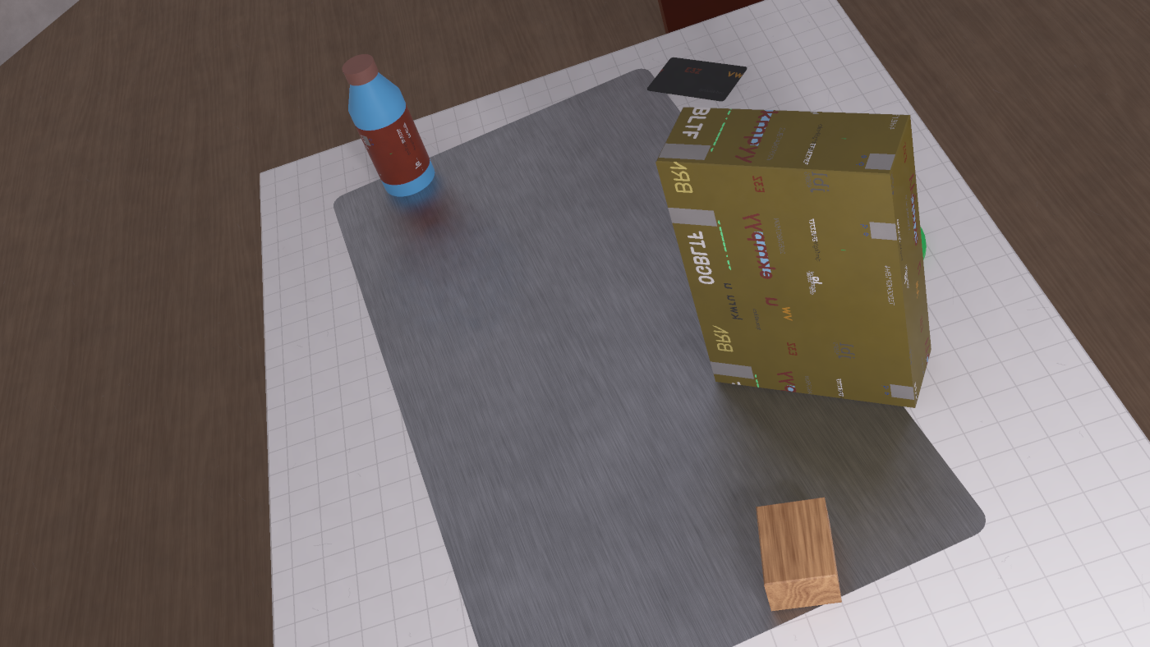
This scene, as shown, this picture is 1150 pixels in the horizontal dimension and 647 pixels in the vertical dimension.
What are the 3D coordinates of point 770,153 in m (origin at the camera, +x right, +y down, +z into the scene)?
(0.123, -0.107, 0.799)

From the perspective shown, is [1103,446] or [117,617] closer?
[1103,446]

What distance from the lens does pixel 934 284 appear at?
3.240 feet

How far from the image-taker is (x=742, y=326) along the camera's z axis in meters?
0.914

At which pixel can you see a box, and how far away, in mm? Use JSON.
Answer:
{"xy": [802, 249], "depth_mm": 832}

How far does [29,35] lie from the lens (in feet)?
10.255

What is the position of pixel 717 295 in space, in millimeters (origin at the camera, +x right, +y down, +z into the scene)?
(100, -20, 898)

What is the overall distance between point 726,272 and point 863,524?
0.193m

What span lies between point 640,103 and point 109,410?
1250 millimetres

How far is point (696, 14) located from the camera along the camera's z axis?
2.374 meters

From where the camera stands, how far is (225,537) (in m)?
1.851

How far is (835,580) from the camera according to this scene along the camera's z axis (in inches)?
31.59

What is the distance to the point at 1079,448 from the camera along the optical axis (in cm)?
85.5

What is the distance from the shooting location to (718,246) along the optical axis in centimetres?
86.1

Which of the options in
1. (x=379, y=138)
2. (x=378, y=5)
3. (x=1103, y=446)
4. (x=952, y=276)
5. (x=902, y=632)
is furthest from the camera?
(x=378, y=5)

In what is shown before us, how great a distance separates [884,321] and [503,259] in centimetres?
39.5

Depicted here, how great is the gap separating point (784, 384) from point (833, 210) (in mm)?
189

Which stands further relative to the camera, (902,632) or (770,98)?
(770,98)

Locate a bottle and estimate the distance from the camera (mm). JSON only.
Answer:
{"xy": [387, 128], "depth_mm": 1183}
